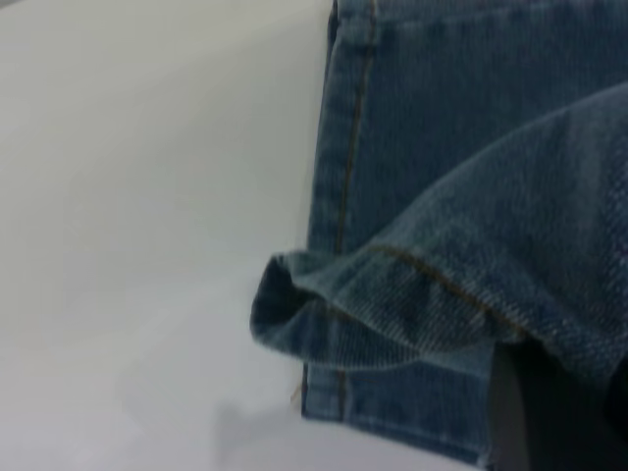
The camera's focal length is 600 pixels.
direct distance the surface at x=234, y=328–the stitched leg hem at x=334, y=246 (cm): 5.6
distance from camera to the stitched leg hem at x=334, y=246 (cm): 26.1
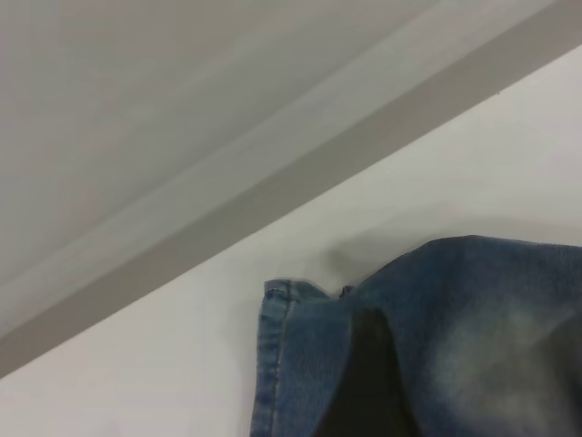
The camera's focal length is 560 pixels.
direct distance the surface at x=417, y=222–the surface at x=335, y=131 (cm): 10.0
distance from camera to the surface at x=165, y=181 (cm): 43.6
